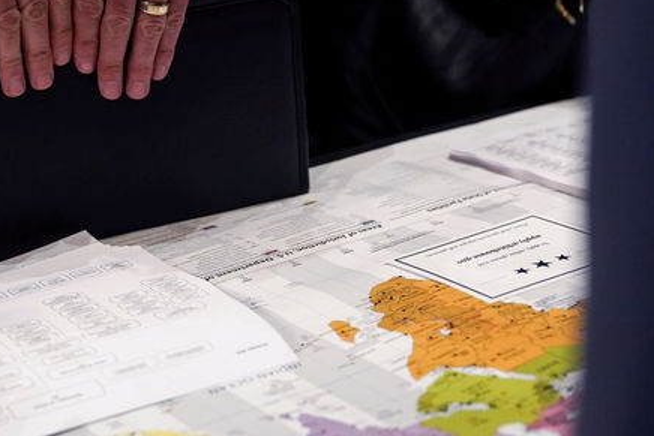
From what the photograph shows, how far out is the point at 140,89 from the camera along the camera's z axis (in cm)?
93

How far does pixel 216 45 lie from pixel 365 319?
1.07ft

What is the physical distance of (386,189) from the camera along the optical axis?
1.06 metres

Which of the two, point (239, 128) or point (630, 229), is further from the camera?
point (239, 128)

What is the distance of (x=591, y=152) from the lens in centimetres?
35

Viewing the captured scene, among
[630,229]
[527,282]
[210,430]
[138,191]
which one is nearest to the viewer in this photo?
[630,229]

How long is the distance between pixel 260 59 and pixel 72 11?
0.61ft

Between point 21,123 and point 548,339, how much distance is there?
0.46 meters

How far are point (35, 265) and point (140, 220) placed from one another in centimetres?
14

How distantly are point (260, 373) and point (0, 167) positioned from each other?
0.33 m

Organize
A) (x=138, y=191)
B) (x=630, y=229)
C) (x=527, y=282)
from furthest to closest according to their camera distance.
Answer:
1. (x=138, y=191)
2. (x=527, y=282)
3. (x=630, y=229)

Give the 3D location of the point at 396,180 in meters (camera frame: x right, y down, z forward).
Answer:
(0.07, -0.04, 1.08)

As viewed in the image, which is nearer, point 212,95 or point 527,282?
point 527,282

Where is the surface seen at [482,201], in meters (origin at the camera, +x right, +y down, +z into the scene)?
(0.14, -0.02, 1.01)

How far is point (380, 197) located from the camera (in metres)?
1.04

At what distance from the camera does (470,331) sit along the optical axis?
75cm

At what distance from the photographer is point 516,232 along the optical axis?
3.04ft

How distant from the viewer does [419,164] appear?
1127 millimetres

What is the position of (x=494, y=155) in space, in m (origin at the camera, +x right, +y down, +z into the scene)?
(0.17, -0.06, 1.11)

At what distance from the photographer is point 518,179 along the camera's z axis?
106 centimetres

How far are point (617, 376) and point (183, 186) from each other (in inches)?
27.4

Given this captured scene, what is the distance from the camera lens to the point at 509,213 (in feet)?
3.19

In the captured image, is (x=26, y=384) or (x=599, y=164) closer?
(x=599, y=164)
